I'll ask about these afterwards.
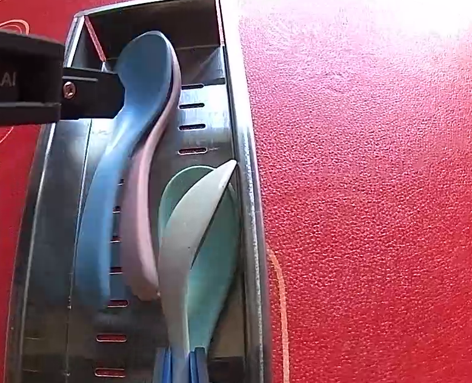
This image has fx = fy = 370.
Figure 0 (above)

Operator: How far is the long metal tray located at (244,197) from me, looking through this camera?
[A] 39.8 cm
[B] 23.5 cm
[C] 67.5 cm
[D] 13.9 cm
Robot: D
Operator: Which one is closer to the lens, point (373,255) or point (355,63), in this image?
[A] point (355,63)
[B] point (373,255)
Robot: B
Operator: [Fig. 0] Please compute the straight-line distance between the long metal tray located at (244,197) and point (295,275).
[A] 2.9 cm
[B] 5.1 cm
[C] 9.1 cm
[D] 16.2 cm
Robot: B
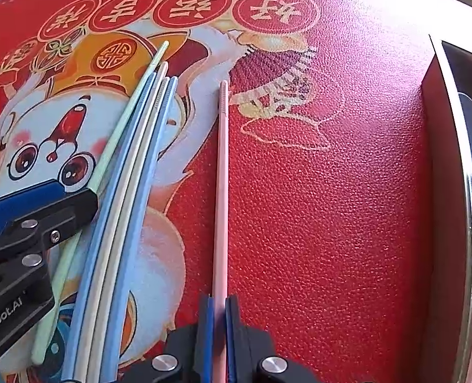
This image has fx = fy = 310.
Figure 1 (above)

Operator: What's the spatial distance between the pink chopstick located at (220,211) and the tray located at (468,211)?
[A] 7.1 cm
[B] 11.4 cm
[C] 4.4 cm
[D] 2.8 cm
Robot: B
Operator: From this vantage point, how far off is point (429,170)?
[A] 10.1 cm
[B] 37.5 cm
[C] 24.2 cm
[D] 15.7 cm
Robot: D
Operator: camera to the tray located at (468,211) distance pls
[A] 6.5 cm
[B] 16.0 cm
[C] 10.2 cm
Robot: C
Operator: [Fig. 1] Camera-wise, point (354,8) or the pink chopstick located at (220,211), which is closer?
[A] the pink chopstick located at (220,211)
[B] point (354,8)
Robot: A
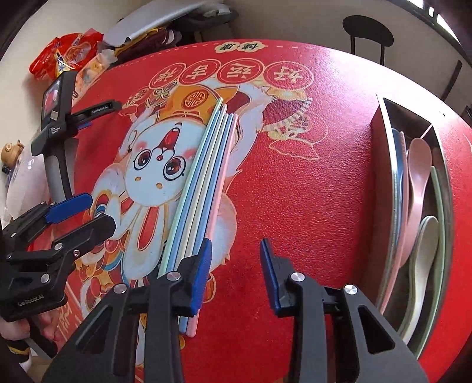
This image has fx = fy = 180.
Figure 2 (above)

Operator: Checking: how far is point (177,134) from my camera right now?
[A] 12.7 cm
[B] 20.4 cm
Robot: B
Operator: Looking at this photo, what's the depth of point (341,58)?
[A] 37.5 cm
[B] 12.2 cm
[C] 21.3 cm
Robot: C
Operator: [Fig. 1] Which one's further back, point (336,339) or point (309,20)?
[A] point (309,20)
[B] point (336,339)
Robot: A
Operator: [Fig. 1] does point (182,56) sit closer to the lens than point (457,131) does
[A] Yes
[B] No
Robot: B
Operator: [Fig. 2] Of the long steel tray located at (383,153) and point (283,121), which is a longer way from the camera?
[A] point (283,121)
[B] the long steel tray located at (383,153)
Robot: A
